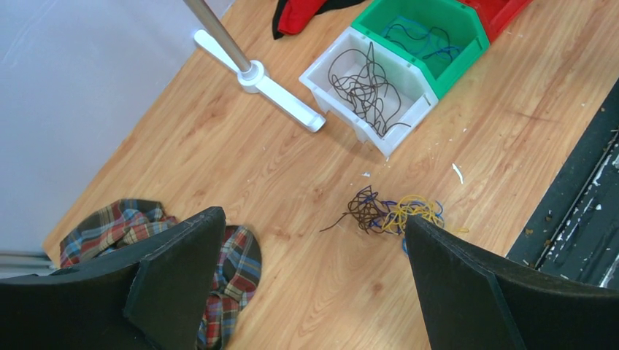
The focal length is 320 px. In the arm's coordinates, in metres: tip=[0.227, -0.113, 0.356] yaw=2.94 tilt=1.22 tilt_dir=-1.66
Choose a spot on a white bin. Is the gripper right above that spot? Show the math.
White bin: at (405, 76)
Spot straight below the gripper: (382, 265)
Error right in the image ≈ 0.054 m
Error up in the image ≈ 0.272 m
Image right, in the arm's axes = (cos(yaw), sin(yaw)) = (cos(2.94), sin(2.94)) = (-0.980, 0.200)
Image up, in the arm's axes = (-sin(yaw), cos(yaw)) = (-0.200, -0.980)
Move = error right * image right + error up * image up = 0.054 * (-0.980, 0.200) + 0.272 * (-0.200, -0.980) = (-0.107, -0.256) m
Goal = tip + move = (0.227, -0.113) + (-0.107, -0.256) = (0.120, -0.369) m
Distance to move = sqrt((-0.107)^2 + (-0.256)^2) = 0.277 m
Lined up (within 0.02 m)? 0.277 >= 0.02, so no
